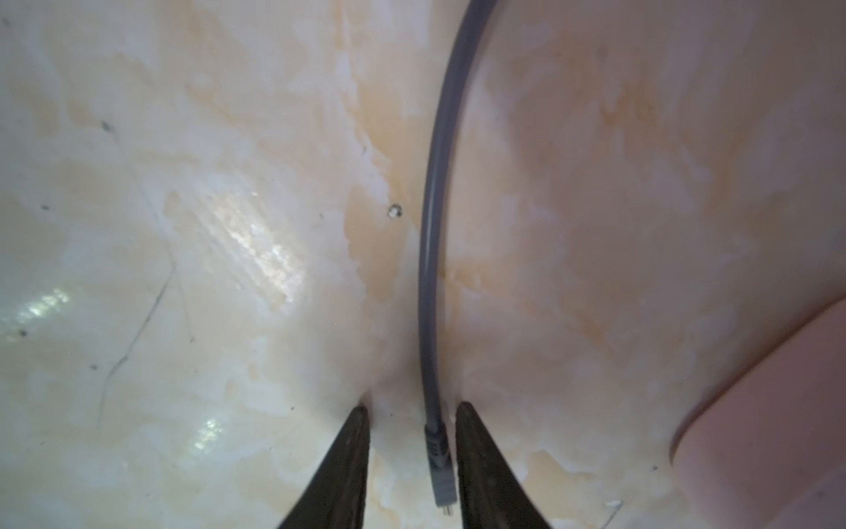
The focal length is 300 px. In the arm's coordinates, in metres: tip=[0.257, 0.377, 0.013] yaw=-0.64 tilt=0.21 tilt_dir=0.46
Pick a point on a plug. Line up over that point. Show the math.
Plug: at (442, 481)
Going straight down, the gripper lands at: (414, 419)
Error right in the picture ≈ 0.010 m
Error up in the picture ≈ -0.022 m
Picture right, in the arm's axes = (cos(yaw), sin(yaw)) = (cos(-0.64), sin(-0.64)) = (0.802, -0.597)
Picture up, in the arm's axes = (-sin(yaw), cos(yaw)) = (0.597, 0.802)
Move = error right × picture right + error up × picture up = 0.010 × (0.802, -0.597) + (-0.022) × (0.597, 0.802) = (-0.005, -0.024) m
New position = tip + move = (0.257, 0.377) + (-0.005, -0.024) = (0.252, 0.353) m
Distance to move = √((-0.005)² + (-0.024)²) = 0.025 m
Lined up to begin with (within 0.02 m)? 0.025 ≥ 0.02, so no
